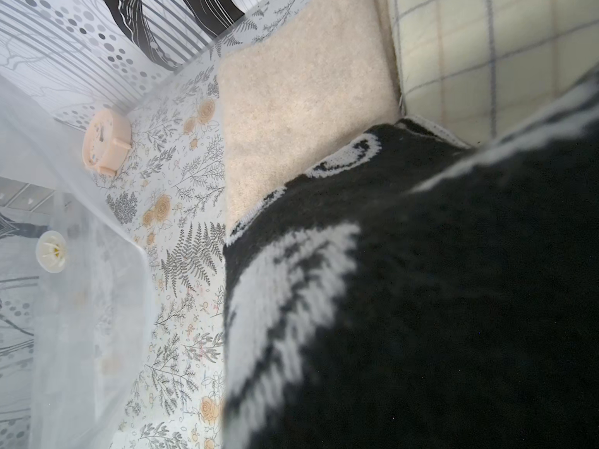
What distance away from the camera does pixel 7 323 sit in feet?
1.89

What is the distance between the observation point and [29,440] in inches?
21.36

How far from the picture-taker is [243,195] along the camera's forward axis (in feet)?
1.00

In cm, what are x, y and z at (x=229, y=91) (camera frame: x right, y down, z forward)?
(-9.3, -16.1, 33.4)

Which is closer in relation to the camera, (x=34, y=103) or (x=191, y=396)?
(x=191, y=396)

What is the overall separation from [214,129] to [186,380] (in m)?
0.35

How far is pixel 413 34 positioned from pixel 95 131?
62.6 centimetres

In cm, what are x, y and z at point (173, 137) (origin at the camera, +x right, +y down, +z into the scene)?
(-22.8, -14.5, 45.0)

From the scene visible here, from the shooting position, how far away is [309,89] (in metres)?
0.28

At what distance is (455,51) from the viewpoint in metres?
0.22

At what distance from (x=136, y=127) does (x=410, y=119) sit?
52.9 cm

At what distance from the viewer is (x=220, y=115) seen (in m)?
0.40

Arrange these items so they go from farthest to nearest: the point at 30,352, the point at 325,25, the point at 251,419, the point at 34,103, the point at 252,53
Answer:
the point at 30,352, the point at 34,103, the point at 252,53, the point at 325,25, the point at 251,419

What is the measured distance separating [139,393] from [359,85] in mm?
507

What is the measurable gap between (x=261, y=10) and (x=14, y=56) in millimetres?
459

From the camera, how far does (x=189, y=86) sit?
45.1cm

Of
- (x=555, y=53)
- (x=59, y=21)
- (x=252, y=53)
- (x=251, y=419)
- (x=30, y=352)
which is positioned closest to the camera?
(x=251, y=419)

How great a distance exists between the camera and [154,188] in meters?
0.45

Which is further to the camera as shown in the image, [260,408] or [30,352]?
[30,352]

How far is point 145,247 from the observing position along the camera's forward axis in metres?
0.44

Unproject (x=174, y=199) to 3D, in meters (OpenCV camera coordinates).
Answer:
(-0.213, -0.039, 0.423)

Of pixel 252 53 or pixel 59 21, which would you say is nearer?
pixel 252 53

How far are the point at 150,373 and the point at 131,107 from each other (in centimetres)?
52.6
